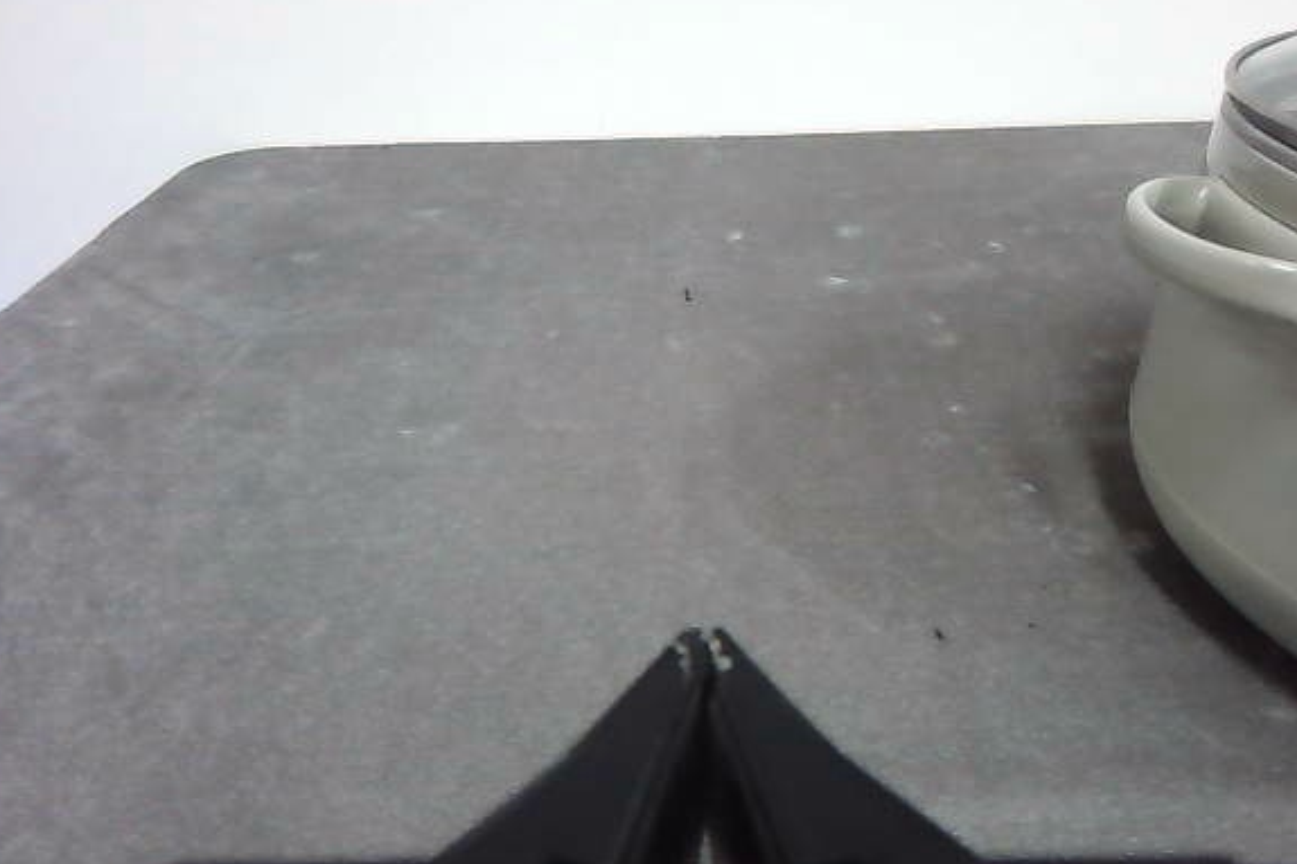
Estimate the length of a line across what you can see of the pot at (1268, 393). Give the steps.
Physical size ~ 18.1 cm
Edge pixels: (1266, 41), (1266, 630)
Size in pixels = 630 - 41 = 589 px
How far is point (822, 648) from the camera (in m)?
0.30
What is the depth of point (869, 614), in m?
0.31
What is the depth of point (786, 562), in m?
0.33
